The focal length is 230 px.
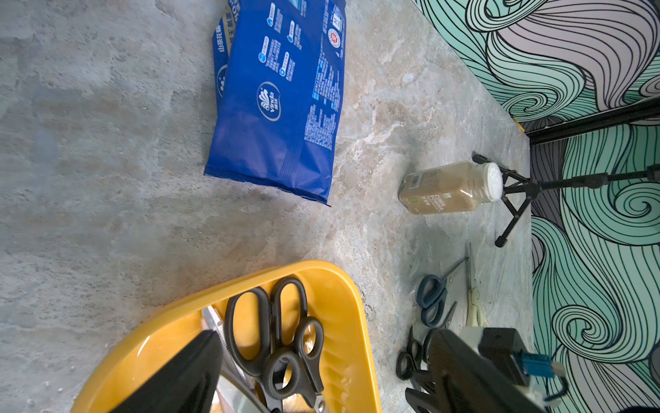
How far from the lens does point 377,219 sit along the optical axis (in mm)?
292

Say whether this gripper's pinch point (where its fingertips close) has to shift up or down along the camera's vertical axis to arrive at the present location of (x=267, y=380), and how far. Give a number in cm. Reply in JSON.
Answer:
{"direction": "down", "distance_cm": 6.7}

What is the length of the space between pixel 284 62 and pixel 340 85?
2.54 inches

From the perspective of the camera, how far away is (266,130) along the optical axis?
0.608 feet

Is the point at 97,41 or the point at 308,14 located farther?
the point at 308,14

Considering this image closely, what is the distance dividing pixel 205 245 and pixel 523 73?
721 mm

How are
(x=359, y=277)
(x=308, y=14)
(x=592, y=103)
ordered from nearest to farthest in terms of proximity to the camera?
(x=308, y=14) → (x=359, y=277) → (x=592, y=103)

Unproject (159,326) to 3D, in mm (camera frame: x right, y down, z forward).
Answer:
(-79, 51, 110)

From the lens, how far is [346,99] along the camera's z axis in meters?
0.274

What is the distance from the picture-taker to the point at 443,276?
0.373 metres

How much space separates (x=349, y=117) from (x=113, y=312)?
26.4 centimetres

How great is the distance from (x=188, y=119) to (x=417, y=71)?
1.122 ft

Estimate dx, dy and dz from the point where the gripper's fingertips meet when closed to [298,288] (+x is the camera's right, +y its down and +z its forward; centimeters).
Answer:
(-2.5, 1.7, 11.7)

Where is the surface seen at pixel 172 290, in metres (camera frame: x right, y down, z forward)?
(-0.110, 0.053, 0.165)

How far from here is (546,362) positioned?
0.588 feet

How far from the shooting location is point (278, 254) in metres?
0.214

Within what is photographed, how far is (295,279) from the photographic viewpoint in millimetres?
208

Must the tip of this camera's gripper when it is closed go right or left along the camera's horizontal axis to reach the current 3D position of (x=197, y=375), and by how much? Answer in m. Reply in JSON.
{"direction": "left", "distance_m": 0.043}

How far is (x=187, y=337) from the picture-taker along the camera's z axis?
0.543 feet

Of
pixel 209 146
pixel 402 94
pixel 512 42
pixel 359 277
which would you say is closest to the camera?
pixel 209 146

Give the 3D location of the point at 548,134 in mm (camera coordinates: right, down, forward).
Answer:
(656, -211, 679)

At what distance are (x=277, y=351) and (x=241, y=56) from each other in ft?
0.693

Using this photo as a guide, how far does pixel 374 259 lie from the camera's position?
0.932 feet

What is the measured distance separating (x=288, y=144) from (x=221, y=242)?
3.66 inches

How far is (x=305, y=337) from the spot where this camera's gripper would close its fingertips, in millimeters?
127

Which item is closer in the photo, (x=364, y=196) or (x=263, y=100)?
(x=263, y=100)

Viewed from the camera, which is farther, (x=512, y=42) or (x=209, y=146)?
(x=512, y=42)
